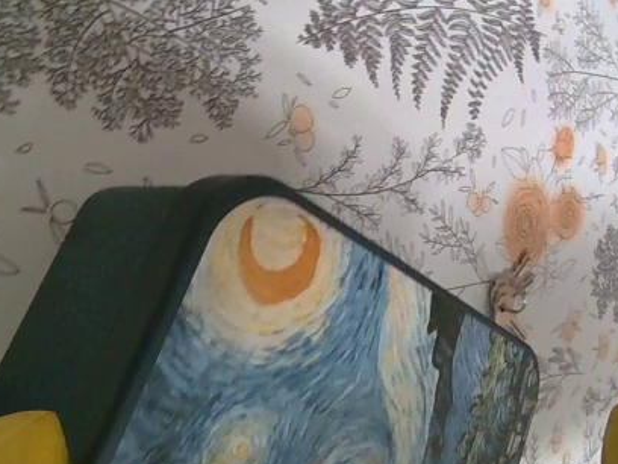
distance from the floral table near (138, 5) to the spot at (32, 343):
10 centimeters.
distance from the spot at (79, 166) to the spot at (436, 361):
11 centimeters.
distance from the spot at (573, 82) to the spot at (41, 244):
29 centimeters.
distance from the spot at (129, 37) to the spot at (474, 134):
16 centimeters.
depth of the spot at (474, 134):
27 centimeters.
